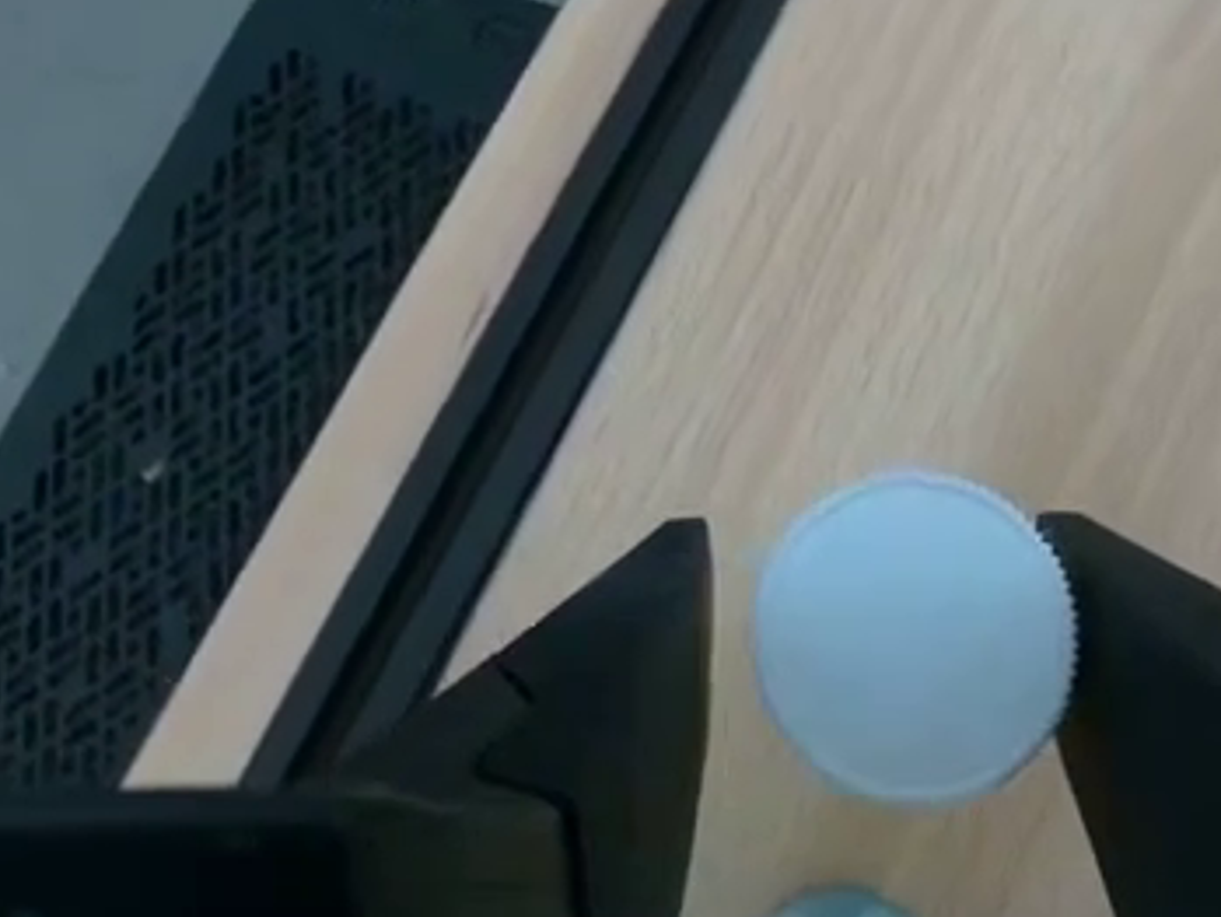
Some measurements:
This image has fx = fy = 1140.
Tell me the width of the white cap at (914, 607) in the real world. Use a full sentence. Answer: The width of the white cap at (914, 607) is 2.4 centimeters.
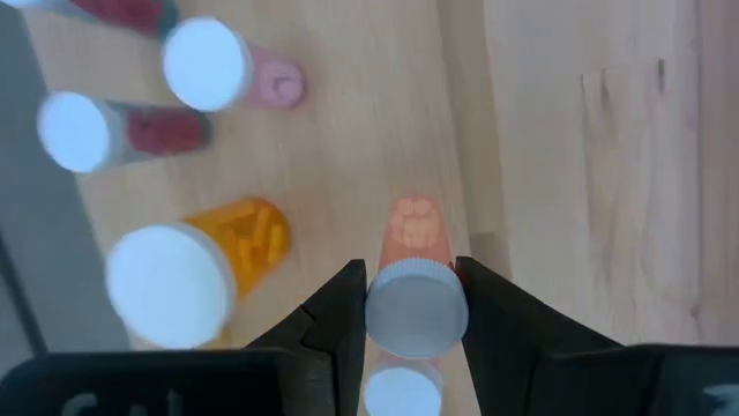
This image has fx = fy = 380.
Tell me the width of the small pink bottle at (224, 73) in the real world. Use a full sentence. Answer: The width of the small pink bottle at (224, 73) is 2.4 centimeters.
